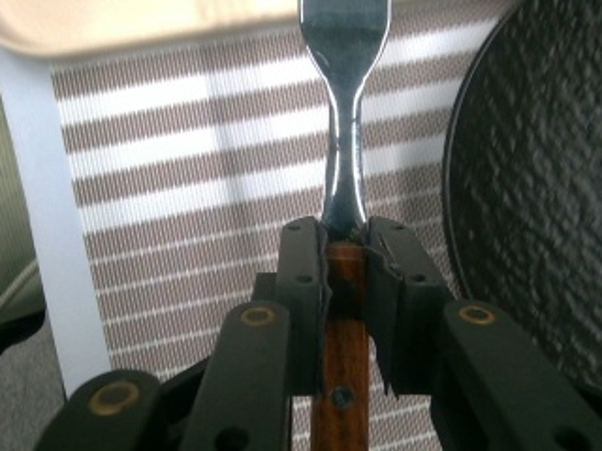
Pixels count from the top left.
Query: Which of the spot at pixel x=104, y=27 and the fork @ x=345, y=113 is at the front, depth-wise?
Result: the fork @ x=345, y=113
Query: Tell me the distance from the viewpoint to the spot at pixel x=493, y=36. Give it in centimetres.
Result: 15 centimetres
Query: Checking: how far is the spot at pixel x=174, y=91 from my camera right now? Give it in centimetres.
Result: 17 centimetres
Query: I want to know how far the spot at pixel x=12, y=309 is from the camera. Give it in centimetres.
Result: 27 centimetres
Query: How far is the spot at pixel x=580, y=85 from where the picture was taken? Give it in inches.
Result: 7 inches
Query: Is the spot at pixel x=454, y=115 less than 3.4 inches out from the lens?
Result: no
